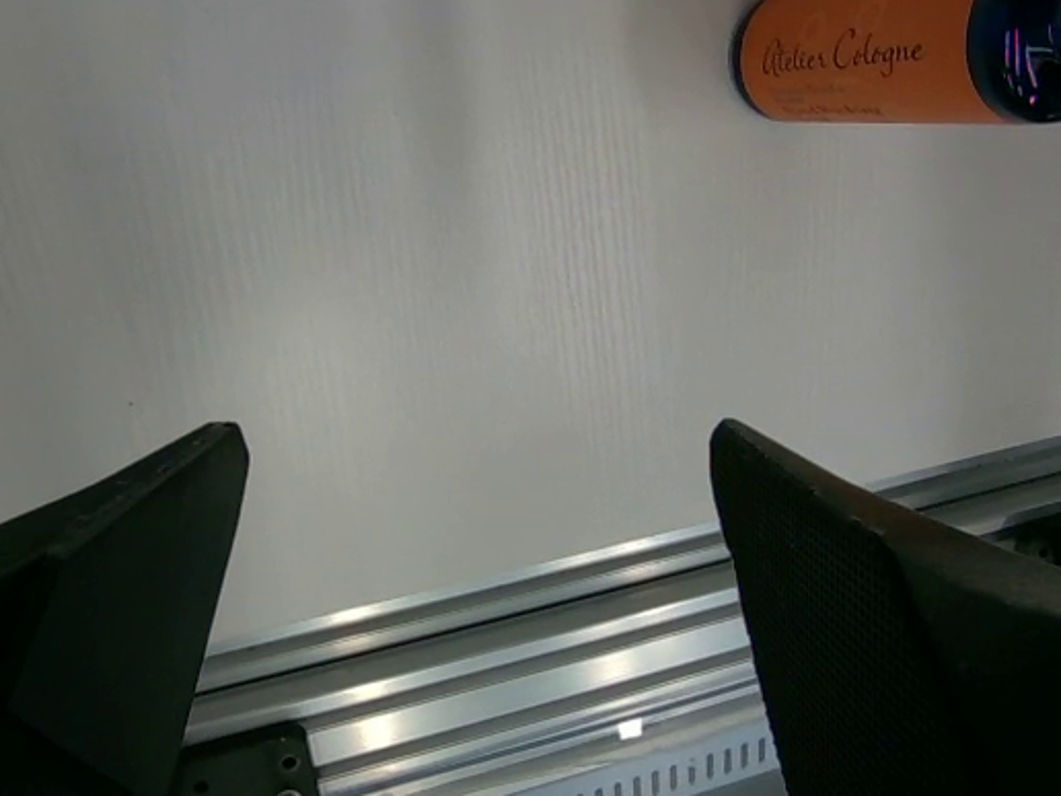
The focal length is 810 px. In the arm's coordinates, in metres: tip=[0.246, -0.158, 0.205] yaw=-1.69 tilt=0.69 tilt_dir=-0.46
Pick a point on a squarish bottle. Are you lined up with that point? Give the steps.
Squarish bottle: pixel (973, 33)
Spot straight below the gripper: (352, 285)
Offset right in the picture: about 0.164 m
Offset up in the picture: about 0.085 m
Picture right, in the arm's axes = (cos(yaw), sin(yaw)) = (cos(-1.69), sin(-1.69)) = (-0.119, -0.993)
Picture up, in the arm's axes = (-sin(yaw), cos(yaw)) = (0.993, -0.119)
Move = offset right * picture right + offset up * picture up = 0.164 * (-0.119, -0.993) + 0.085 * (0.993, -0.119) = (0.065, -0.173) m
Target = tip + move = (0.246, -0.158) + (0.065, -0.173) = (0.311, -0.331) m
Distance to move = sqrt(0.065^2 + (-0.173)^2) = 0.185 m
Lined up (within 0.02 m)? 0.185 >= 0.02, so no
